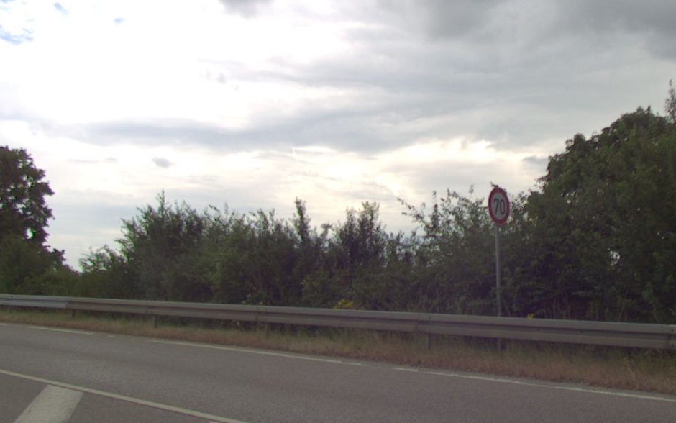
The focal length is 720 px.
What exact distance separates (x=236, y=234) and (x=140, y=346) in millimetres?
4290

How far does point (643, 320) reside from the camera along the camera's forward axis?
10430mm

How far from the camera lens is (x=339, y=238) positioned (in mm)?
18974

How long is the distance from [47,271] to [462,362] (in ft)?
64.7

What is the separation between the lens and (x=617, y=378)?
28.2 feet

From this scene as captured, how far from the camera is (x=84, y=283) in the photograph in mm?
22856

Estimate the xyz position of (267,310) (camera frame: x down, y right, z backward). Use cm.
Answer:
(188, -136, -1394)

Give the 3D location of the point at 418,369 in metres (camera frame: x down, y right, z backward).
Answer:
(2.23, 1.17, -10.24)

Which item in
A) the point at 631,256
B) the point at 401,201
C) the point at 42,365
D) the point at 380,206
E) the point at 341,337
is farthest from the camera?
the point at 380,206

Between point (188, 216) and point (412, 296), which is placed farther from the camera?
point (188, 216)

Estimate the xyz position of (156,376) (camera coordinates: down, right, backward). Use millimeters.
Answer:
(2207, -2490, -9865)

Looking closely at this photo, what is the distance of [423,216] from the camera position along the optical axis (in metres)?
14.5

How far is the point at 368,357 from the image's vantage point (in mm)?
11301

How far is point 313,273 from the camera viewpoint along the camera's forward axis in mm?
16304

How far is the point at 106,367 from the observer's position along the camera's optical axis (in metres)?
10.9

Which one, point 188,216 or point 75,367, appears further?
point 188,216

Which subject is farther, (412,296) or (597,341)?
(412,296)

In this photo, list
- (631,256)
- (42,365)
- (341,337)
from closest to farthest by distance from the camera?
(631,256), (42,365), (341,337)

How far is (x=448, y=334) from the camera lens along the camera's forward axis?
434 inches

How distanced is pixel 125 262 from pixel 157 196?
8.15ft

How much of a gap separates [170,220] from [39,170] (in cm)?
2532

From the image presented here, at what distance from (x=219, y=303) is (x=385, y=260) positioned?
425 cm

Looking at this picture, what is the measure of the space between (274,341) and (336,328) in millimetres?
1252
